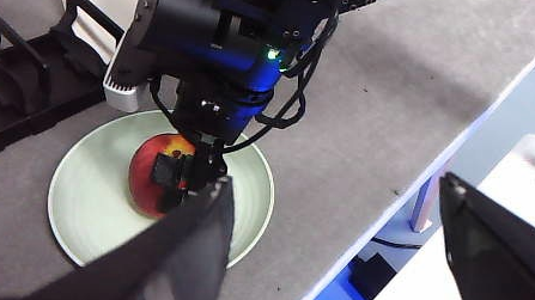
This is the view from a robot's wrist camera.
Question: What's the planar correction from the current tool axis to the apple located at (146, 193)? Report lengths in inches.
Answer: 6.6 inches left, 7.4 inches down

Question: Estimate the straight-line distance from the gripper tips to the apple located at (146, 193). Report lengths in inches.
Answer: About 15.4 inches

